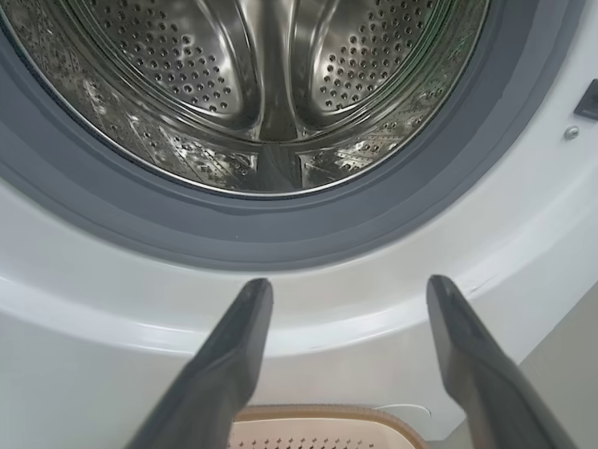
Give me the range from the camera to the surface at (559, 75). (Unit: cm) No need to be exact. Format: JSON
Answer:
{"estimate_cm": 21}
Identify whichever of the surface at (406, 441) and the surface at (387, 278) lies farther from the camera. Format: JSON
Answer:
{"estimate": "surface at (406, 441)"}
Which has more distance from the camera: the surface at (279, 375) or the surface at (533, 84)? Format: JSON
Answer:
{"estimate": "surface at (279, 375)"}
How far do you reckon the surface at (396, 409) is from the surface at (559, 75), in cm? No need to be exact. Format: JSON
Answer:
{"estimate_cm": 30}
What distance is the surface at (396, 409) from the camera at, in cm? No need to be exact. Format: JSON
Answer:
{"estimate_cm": 35}
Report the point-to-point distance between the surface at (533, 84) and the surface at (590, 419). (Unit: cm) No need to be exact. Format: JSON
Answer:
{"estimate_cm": 73}
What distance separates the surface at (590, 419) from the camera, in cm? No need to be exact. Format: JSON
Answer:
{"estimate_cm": 62}
